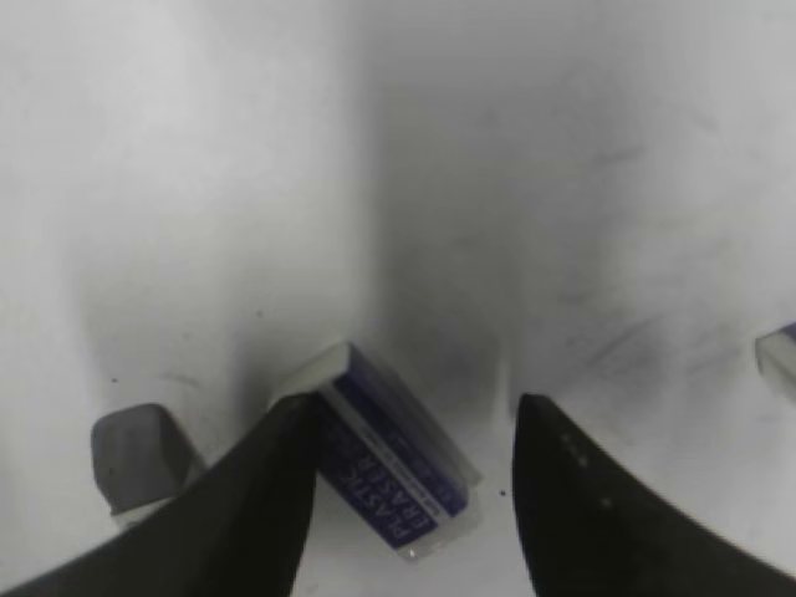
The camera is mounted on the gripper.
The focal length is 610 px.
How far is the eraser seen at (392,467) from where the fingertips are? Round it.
1 centimeter
